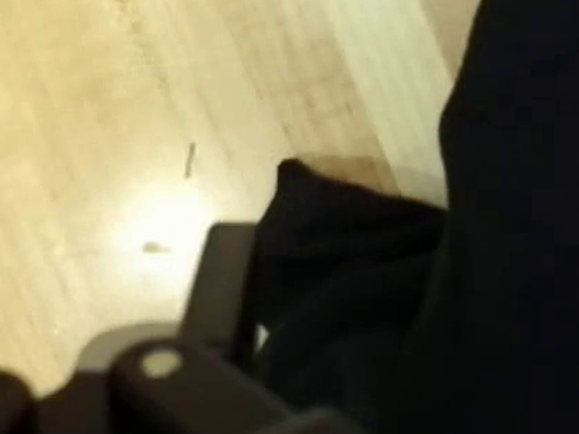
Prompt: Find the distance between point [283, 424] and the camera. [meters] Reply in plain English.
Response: Point [283, 424] is at a depth of 0.098 meters.

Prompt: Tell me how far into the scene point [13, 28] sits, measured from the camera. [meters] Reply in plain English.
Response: Measured from the camera, point [13, 28] is 0.316 meters away.

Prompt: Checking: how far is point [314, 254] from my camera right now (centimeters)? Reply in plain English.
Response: Point [314, 254] lies at roughly 29.1 centimeters from the camera.

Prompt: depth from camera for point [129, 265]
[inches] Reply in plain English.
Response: The distance from the camera to point [129, 265] is 12.6 inches.

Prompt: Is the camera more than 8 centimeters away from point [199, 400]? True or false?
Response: true

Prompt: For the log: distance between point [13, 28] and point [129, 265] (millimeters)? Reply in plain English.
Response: The 3D distance between point [13, 28] and point [129, 265] comes to 81 millimeters.

